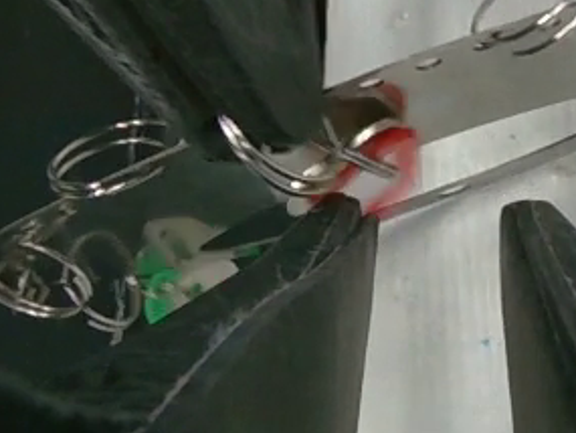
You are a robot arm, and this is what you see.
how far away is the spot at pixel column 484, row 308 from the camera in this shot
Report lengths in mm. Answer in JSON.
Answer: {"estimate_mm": 240}
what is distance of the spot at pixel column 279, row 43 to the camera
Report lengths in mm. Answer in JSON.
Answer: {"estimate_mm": 115}
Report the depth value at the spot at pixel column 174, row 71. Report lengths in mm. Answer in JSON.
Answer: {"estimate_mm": 115}
